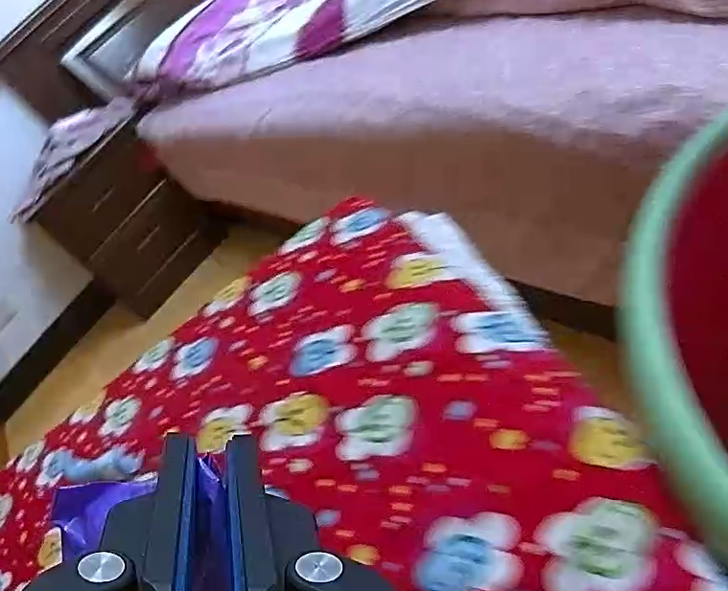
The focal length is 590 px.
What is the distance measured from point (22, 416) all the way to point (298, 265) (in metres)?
1.874

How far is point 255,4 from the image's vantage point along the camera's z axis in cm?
157.0

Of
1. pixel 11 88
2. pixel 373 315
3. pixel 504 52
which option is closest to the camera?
pixel 373 315

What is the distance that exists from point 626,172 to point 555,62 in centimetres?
16.8

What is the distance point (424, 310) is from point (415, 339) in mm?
18

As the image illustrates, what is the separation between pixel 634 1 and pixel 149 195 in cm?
151.4

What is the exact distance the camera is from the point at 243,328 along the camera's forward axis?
395mm

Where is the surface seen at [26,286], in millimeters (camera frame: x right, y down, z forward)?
(-1180, -31, 1850)

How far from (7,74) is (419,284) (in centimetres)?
194.0

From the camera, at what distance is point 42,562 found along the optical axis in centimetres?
32.2

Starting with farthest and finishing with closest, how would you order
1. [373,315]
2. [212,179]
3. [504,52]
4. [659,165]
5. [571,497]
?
[212,179] → [504,52] → [659,165] → [373,315] → [571,497]

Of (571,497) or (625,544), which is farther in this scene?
(571,497)

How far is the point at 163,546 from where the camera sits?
0.267 ft

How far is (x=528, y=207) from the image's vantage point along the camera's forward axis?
0.696 m

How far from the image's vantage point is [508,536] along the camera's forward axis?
7.75 inches

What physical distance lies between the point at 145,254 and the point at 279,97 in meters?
0.876

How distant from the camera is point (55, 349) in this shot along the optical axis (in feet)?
6.385

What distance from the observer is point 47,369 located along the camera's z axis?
1.942 meters

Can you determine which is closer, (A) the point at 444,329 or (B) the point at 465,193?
(A) the point at 444,329

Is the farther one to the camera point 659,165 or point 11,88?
point 11,88

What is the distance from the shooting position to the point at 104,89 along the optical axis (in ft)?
5.714

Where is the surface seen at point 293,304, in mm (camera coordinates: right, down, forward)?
(-46, 6, 381)

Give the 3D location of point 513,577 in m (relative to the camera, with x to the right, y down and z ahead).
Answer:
(0.056, 0.094, 0.184)
